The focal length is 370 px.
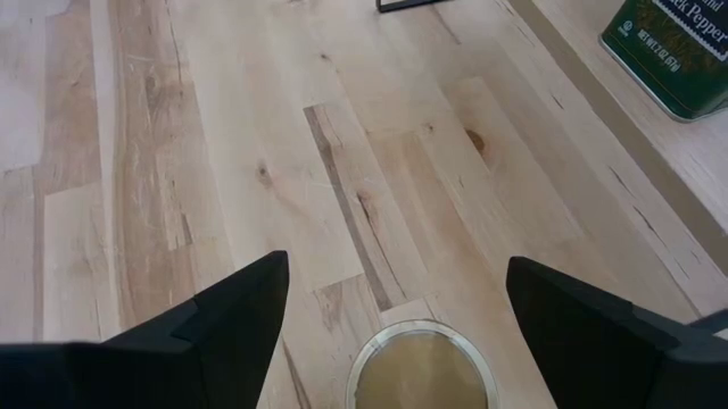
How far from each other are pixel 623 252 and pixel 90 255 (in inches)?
16.31

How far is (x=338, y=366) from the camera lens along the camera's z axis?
24.8 cm

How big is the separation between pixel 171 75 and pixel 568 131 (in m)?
0.384

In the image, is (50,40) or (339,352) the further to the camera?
(50,40)

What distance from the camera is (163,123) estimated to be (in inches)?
13.09

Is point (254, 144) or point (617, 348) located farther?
point (254, 144)

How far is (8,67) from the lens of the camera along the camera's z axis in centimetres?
35.7

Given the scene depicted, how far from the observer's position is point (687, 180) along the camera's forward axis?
14.6 cm

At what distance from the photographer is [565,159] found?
0.326m

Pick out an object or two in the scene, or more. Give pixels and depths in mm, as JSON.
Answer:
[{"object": "tan-topped jar", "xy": [421, 367], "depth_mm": 147}]

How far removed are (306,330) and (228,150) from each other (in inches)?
6.68

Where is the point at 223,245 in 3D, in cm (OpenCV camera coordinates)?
(-10.9, 3.0, 28.3)

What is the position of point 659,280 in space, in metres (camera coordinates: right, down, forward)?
(0.226, 0.056, 0.280)

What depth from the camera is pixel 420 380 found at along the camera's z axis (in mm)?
145

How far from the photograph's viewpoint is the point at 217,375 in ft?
0.215

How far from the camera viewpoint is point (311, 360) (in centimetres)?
24.9

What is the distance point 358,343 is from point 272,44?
306 mm

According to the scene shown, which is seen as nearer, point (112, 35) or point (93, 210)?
point (93, 210)
